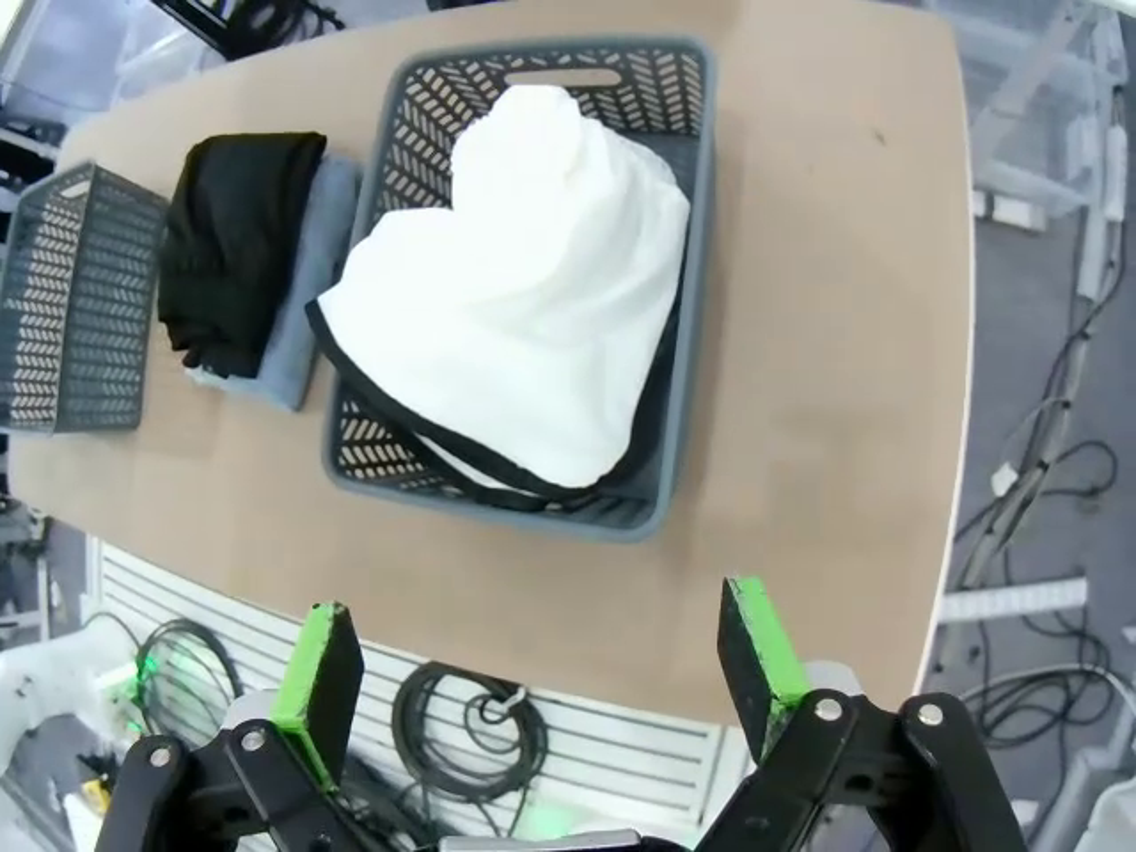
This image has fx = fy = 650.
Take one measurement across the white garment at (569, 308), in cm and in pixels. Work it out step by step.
True span ≈ 16.2 cm
Edges: (429, 209), (649, 364)
Span in the image = √((649 - 429)² + (364 - 209)²) = 269 px
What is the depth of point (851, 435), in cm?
42.2
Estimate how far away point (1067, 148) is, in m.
1.052
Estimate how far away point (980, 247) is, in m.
1.157
